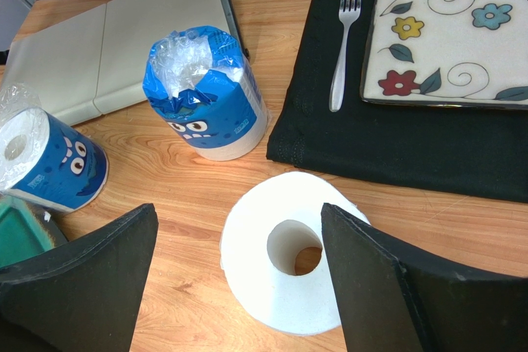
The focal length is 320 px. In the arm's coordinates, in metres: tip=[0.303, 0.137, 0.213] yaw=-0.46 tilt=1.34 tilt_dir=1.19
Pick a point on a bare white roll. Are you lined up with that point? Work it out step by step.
Bare white roll: at (283, 256)
Where the gripper would land if lowered vertically: (285, 255)
Error right in the image ≈ -0.004 m
Error up in the image ≈ 0.000 m
Image right, in the arm's axes = (cos(yaw), sin(yaw)) = (cos(-0.46), sin(-0.46)) = (0.896, -0.444)
Image up, in the arm's axes = (-sin(yaw), cos(yaw)) = (0.444, 0.896)
Move = error right × image right + error up × image up = -0.004 × (0.896, -0.444) + 0.000 × (0.444, 0.896) = (-0.004, 0.002) m
Goal = tip + move = (0.303, 0.137) + (-0.004, 0.002) = (0.299, 0.139) m
Length of the move = √((-0.004)² + 0.002²) = 0.004 m
Lined up (within 0.02 m)? 0.004 < 0.02, so yes
